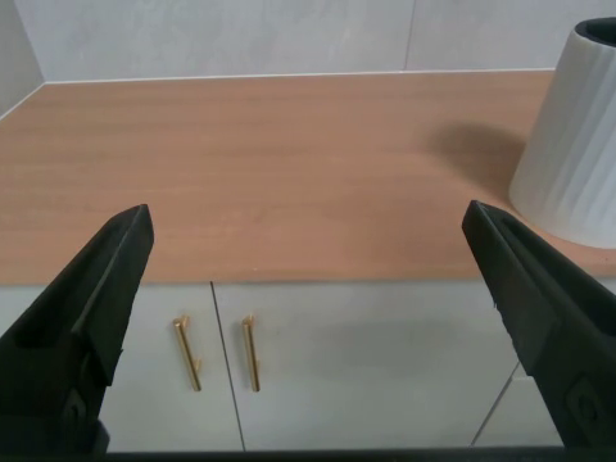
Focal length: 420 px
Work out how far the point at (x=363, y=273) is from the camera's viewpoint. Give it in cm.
40.7 cm
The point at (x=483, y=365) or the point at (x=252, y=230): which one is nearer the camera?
the point at (x=252, y=230)
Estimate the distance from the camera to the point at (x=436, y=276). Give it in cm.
41.3 cm
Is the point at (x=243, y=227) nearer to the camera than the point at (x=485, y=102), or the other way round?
the point at (x=243, y=227)
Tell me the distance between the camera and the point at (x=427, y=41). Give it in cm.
83.6 cm
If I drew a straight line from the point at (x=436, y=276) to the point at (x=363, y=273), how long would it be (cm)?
7.2 cm
